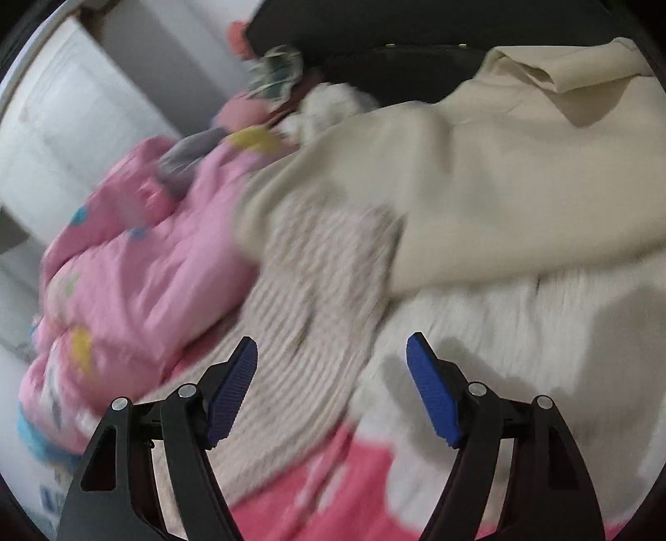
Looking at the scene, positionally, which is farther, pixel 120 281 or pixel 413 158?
pixel 120 281

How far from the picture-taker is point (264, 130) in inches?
14.82

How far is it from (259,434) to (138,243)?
34.7cm

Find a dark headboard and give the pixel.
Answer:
(374, 37)

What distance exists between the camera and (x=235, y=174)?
1.106 feet

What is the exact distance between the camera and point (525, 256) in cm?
11.6

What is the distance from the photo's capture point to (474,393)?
6.7 cm

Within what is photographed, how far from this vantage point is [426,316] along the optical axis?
0.158 meters

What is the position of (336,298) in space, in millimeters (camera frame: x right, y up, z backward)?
(6, -21, -232)

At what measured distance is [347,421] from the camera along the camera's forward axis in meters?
0.194

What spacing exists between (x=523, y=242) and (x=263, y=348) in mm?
251

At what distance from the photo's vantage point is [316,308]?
0.246 meters

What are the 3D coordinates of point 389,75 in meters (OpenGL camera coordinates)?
(0.112, 0.379, -0.367)

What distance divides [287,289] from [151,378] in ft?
1.053

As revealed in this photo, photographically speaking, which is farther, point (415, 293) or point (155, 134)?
point (155, 134)

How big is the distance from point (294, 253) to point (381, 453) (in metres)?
0.203

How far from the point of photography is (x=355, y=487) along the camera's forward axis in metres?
0.157

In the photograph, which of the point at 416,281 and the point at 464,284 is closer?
the point at 464,284
